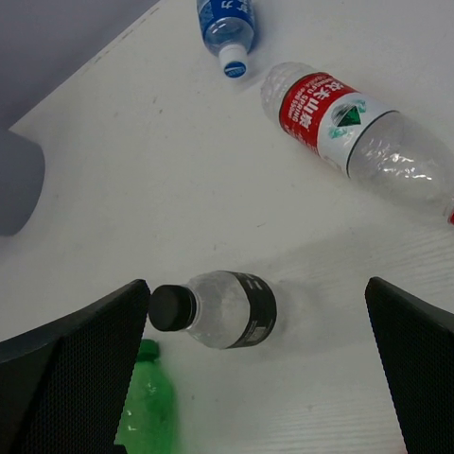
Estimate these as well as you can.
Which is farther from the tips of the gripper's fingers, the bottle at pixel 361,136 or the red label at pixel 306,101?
red label

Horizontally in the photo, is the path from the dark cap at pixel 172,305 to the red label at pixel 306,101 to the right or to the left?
right

